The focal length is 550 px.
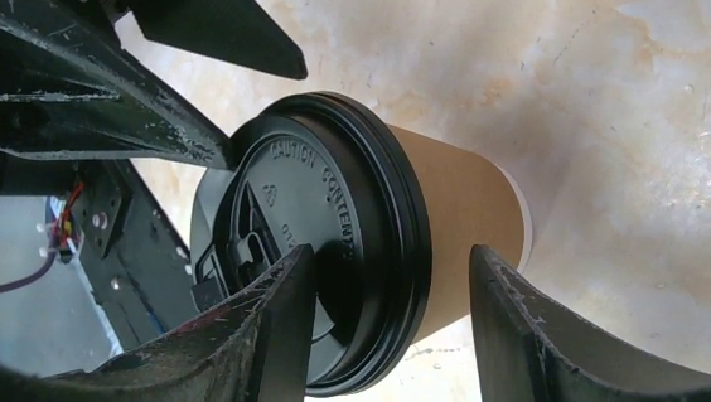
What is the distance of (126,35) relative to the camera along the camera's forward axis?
18.09 inches

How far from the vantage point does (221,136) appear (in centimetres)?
16.5

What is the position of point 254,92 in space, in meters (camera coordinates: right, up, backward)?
(-0.061, 0.066, -0.338)

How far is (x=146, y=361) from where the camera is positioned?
78mm

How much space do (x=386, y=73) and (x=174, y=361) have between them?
208 millimetres

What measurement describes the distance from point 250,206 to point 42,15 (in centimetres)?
7.3

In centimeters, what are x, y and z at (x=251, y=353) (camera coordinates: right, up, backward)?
(-1.5, -2.3, -8.5)

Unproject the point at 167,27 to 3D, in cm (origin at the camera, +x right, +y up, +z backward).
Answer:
(-7.0, 6.5, -20.9)

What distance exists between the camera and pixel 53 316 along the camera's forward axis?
0.560 meters

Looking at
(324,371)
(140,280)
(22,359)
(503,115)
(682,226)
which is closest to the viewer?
(324,371)

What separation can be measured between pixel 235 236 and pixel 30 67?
3.07 inches

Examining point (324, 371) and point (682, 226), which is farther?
point (682, 226)

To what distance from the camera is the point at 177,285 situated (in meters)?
0.402

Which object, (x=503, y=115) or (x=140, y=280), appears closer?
(x=503, y=115)

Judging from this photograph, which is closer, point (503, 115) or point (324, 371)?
point (324, 371)

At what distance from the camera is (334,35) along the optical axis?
0.948ft

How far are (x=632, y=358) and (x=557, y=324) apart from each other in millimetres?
16

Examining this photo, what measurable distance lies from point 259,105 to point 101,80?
181mm

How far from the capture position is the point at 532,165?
0.210 metres

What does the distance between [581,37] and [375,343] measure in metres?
0.137

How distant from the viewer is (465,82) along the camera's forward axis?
0.231 metres

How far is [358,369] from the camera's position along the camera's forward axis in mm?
145

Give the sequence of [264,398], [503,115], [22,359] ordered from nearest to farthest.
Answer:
[264,398], [503,115], [22,359]
